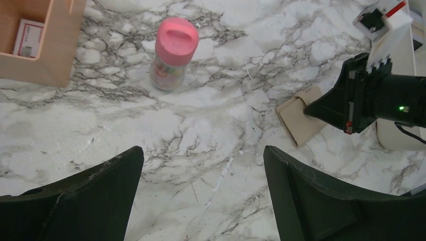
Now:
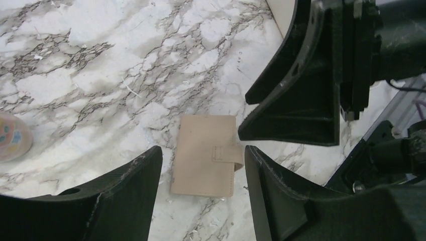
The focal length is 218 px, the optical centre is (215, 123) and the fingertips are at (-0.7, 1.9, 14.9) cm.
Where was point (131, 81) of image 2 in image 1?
[251, 67]
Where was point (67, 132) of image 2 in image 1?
[199, 86]
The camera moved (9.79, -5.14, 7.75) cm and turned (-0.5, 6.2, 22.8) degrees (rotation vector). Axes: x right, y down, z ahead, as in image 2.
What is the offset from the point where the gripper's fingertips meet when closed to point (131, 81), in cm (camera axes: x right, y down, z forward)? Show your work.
In image 1: (251, 67)
Lens distortion: small
Without the rotation = (251, 67) rotated by (0.5, -6.2, -22.8) degrees = (203, 60)
Disparity in x = 203 − 131 = 72 px
Pixels from centre = 203 − 215 = -12 px
Depth = (focal length × move right − pixels from centre × move ahead) / disparity = (218 × 9.79 − (-12) × 7.75) / 72 = (2134.22 − (-93)) / 72 = 2227.22 / 72 = 30.9 cm
Right of the camera = (x − centre x) × depth / focal length = (131 − 215) × 30.9 / 218 = -11.9 cm
Down from the camera = (y − centre y) × depth / focal length = (81 − 123) × 30.9 / 218 = -6.0 cm
From the fingertips = (right, down, depth) − fingertips = (-11.9, -6.0, 30.9) − (-0.7, 1.9, 14.9) = (-11.2, -7.9, 16.0) cm
Between the fingers? no
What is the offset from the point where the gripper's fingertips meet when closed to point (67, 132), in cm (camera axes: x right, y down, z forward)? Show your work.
In image 1: (199, 86)
Lens distortion: small
Without the rotation = (199, 86) rotated by (0.5, -6.2, -22.8) degrees = (162, 97)
Disparity in x = 162 − 67 = 95 px
Pixels from centre = 162 − 215 = -53 px
Depth = (focal length × move right − pixels from centre × move ahead) / disparity = (218 × 9.79 − (-53) × 7.75) / 95 = (2134.22 − (-410.75)) / 95 = 2544.97 / 95 = 26.8 cm
Right of the camera ≈ -18.4 cm
Down from the camera ≈ 1.1 cm
From the fingertips = (right, down, depth) − fingertips = (-18.4, 1.1, 26.8) − (-0.7, 1.9, 14.9) = (-17.7, -0.8, 11.9) cm
Between the fingers? no
